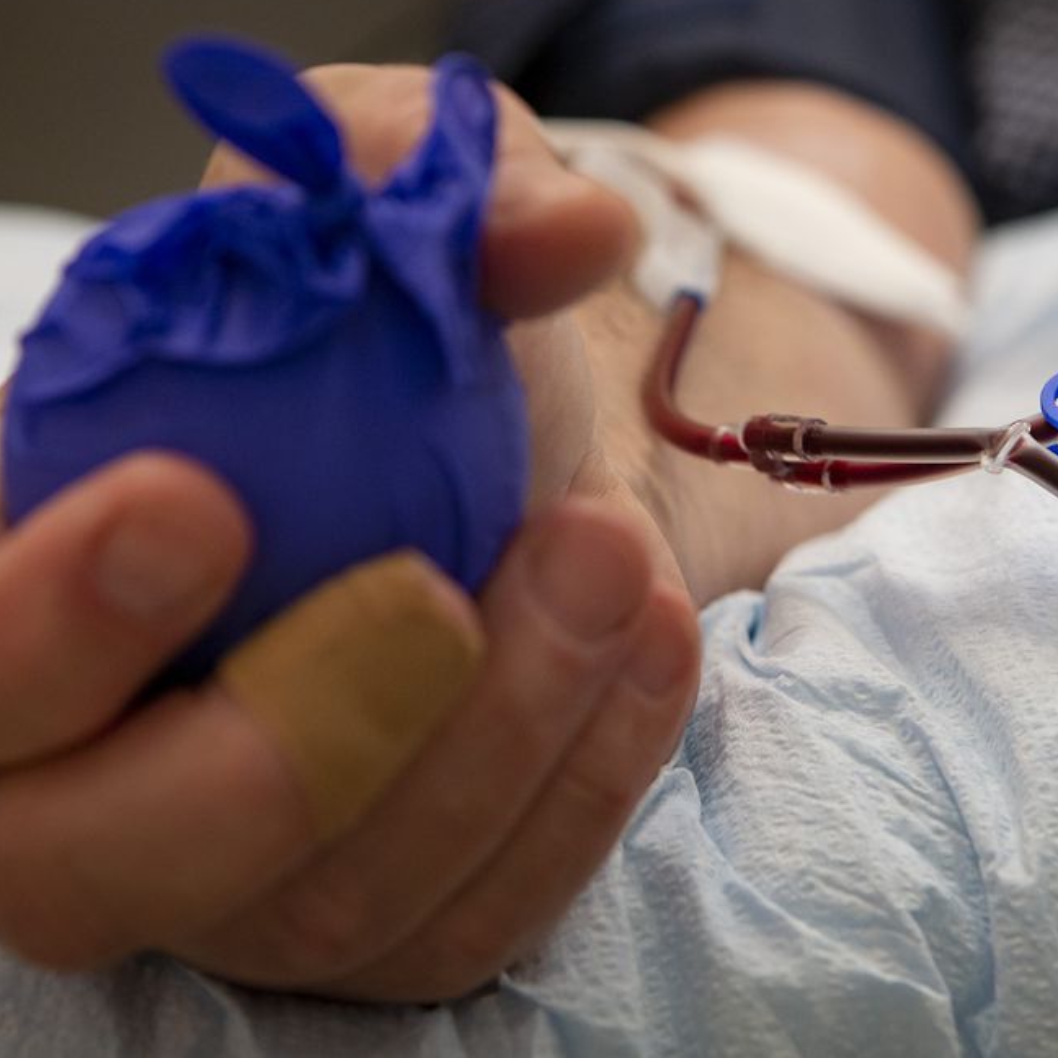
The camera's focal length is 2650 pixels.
depth separation the spot at pixel (x=853, y=459) to the white medical tape near (x=769, y=216) - 0.149 m
depth separation the spot at pixel (x=348, y=711) to the spot at pixel (x=751, y=8) - 0.319 m
depth of the spot at pixel (x=908, y=578) - 0.401 m
3D distance between the blue rubber ball near (x=291, y=348) and the white medical tape near (x=769, y=216) - 0.225 m
viewer distance to the blue rubber ball near (x=291, y=348) - 0.309 m
